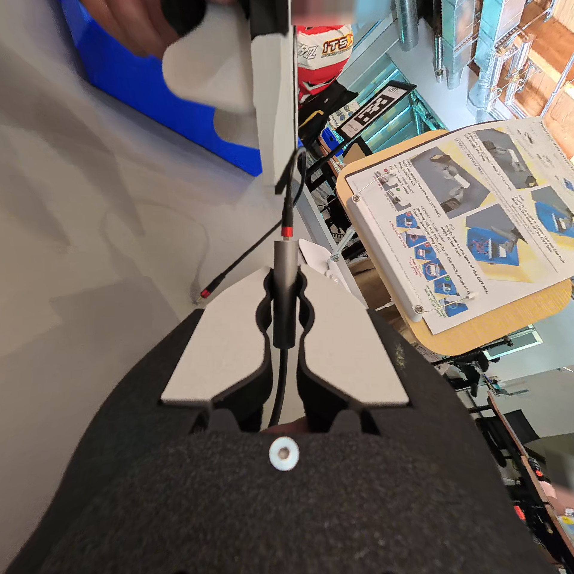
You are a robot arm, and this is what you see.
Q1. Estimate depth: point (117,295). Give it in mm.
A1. 162

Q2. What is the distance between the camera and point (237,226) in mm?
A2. 325

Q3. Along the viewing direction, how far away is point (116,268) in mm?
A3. 170

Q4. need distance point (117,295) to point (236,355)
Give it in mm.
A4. 132

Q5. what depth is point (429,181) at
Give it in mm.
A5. 392

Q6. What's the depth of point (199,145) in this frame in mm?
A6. 349

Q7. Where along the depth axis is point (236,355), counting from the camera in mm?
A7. 75

